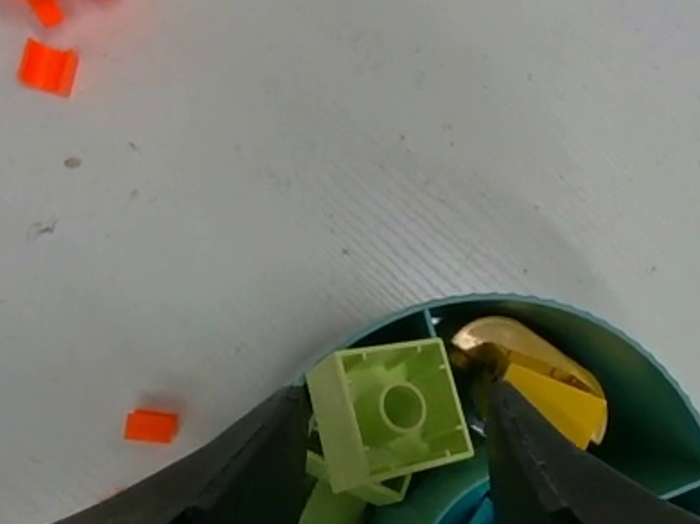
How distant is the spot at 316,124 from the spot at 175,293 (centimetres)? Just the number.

8.7

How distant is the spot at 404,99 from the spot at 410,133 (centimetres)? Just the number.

1.4

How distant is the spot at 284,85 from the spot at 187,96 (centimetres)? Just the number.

3.8

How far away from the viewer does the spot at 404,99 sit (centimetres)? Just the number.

29.7

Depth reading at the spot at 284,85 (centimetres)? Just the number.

29.1

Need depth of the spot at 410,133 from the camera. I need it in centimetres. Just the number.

29.5

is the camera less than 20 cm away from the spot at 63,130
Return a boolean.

false

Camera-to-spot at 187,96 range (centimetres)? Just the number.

28.6

